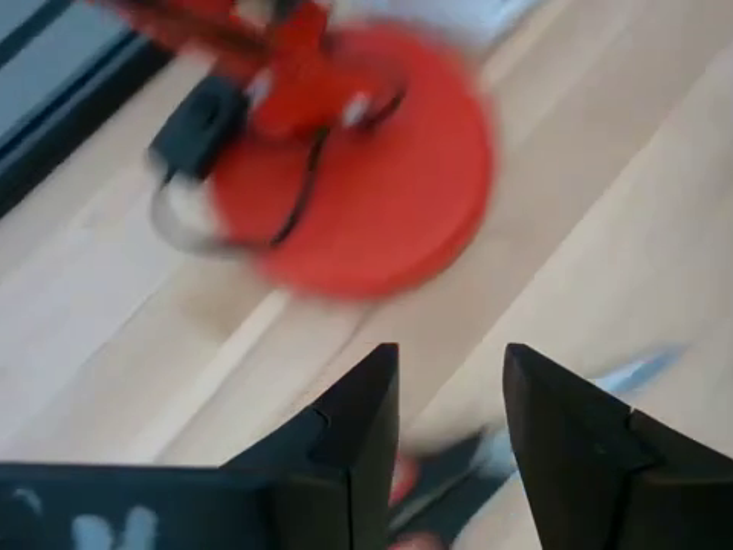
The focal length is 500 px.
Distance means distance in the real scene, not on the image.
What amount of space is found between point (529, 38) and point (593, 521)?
277mm

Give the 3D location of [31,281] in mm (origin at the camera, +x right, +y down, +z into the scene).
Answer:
(-176, 4, 267)

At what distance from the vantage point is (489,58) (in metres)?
0.276

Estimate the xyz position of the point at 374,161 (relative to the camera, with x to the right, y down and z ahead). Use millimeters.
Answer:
(4, -54, 236)

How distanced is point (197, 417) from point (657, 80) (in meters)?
0.297

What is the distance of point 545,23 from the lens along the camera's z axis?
0.911ft

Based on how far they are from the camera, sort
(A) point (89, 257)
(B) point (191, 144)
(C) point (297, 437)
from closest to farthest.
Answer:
1. (C) point (297, 437)
2. (B) point (191, 144)
3. (A) point (89, 257)

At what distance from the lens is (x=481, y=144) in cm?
23.5

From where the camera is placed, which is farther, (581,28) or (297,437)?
(581,28)

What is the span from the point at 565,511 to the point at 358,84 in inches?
6.75

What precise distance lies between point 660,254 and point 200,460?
24.3cm

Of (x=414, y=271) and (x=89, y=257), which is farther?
(x=89, y=257)

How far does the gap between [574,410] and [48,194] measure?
30.1 cm

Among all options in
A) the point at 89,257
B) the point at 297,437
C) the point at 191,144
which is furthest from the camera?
the point at 89,257

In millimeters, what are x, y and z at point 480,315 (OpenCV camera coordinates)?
(56, 20, 238)

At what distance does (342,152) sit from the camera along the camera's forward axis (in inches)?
9.34

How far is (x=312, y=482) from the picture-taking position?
4.5 cm

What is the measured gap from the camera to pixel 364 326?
0.243 metres

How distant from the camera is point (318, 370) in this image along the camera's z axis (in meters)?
0.240

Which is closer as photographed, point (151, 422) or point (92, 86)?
point (151, 422)

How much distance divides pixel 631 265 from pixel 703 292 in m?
0.036

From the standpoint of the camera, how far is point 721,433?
212mm

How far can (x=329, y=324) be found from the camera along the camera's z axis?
245 mm
